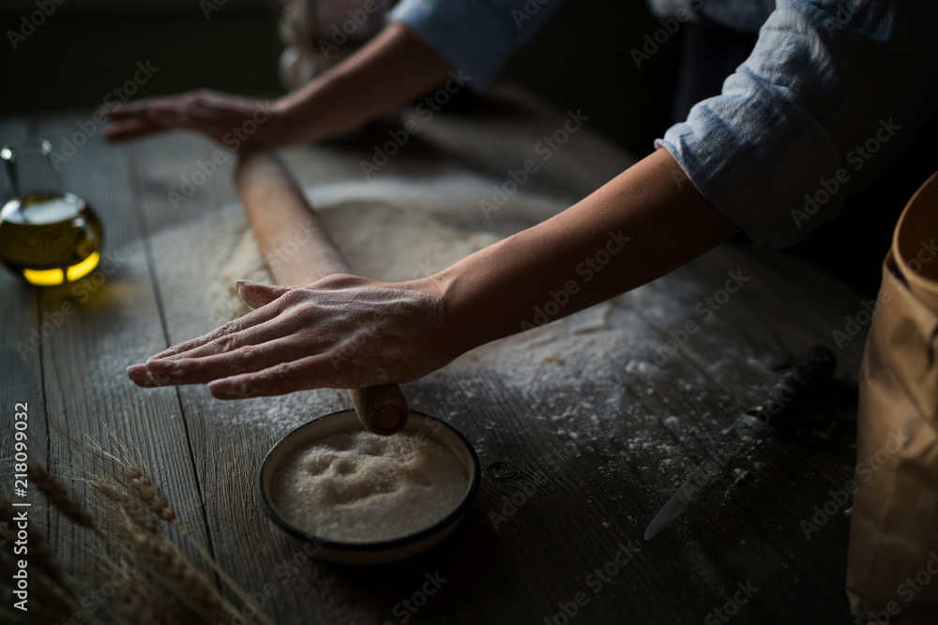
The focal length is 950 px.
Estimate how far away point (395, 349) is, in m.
0.547
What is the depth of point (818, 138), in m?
0.555
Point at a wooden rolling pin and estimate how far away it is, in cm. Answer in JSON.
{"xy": [305, 262], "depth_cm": 68.3}
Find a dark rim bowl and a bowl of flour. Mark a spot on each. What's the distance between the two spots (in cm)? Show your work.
Dark rim bowl: at (377, 546), depth: about 48.4 cm
Bowl of flour: at (369, 487), depth: about 52.7 cm
Difference in the image plane: about 2.4 cm
Depth difference = 52.7 - 48.4 = 4.3 cm
Straight-line distance = sqrt(difference in the image plane^2 + depth difference^2) = sqrt(2.4^2 + 4.3^2) = 4.9 cm
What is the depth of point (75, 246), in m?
0.762
